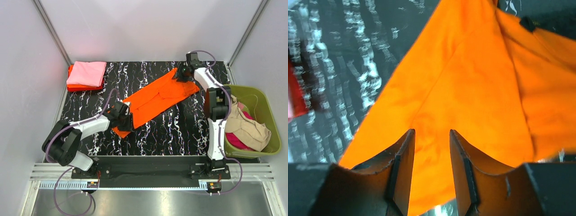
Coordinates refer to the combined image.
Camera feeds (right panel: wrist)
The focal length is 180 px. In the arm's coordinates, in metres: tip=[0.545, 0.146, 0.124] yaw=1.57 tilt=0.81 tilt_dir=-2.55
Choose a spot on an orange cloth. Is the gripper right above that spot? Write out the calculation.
Orange cloth: at (468, 81)
Going straight down, the gripper lands at: (474, 107)
Error right in the image ≈ -0.009 m
Error up in the image ≈ 0.037 m
Image right, in the arm's axes = (cos(yaw), sin(yaw)) = (cos(1.57), sin(1.57)) = (0.001, 1.000)
Image up, in the arm's axes = (-sin(yaw), cos(yaw)) = (-1.000, 0.001)
Move = error right × image right + error up × image up = -0.009 × (0.001, 1.000) + 0.037 × (-1.000, 0.001) = (-0.037, -0.009) m
Goal = tip + move = (0.545, 0.146) + (-0.037, -0.009) = (0.508, 0.137) m
Distance to move = √((-0.037)² + (-0.009)²) = 0.038 m
Lined up (within 0.02 m)? 0.038 ≥ 0.02, so no
